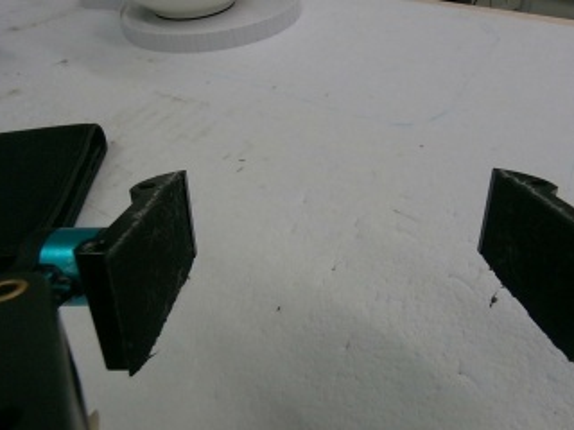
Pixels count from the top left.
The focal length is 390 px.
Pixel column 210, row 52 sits 31 cm from the camera.
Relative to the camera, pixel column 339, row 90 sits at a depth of 26 cm.
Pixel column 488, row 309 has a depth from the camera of 14 cm.
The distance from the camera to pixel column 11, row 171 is 19 cm.
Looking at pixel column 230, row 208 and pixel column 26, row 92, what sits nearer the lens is pixel column 230, row 208.
